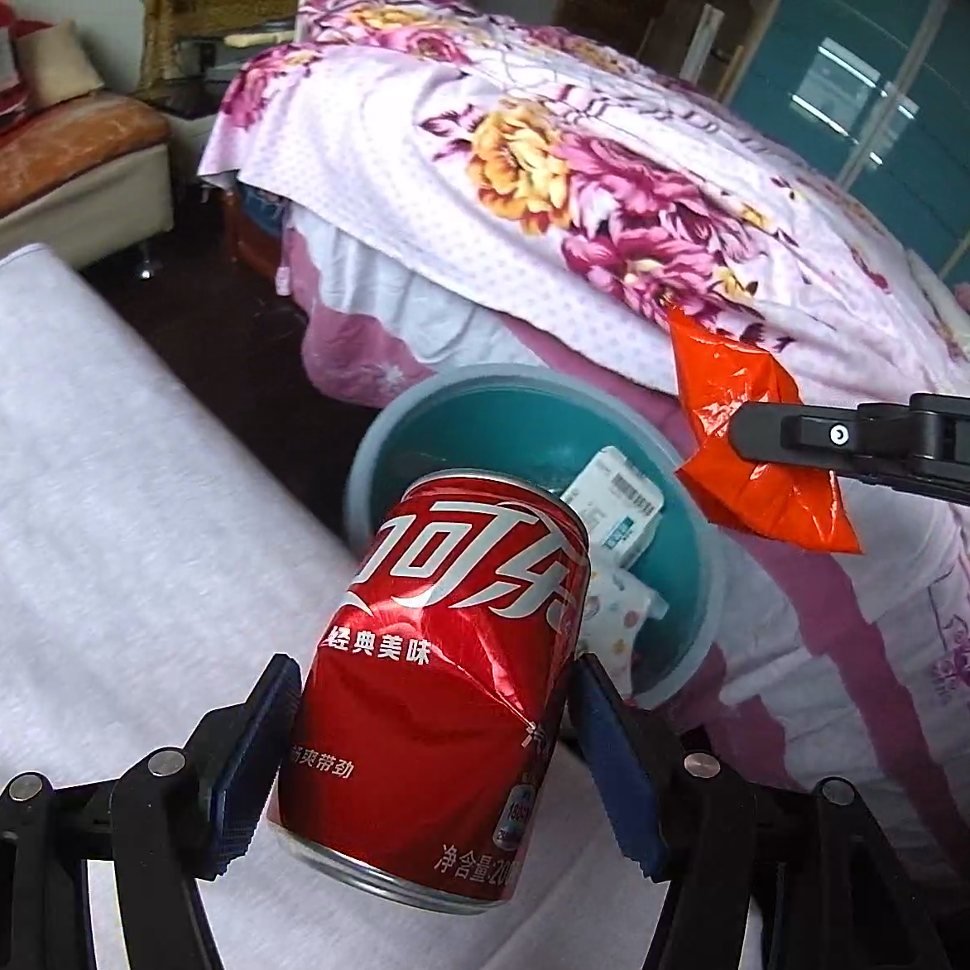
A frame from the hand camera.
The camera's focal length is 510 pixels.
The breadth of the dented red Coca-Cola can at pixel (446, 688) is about 2.1 inches.
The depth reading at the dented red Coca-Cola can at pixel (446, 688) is 3.5 inches.
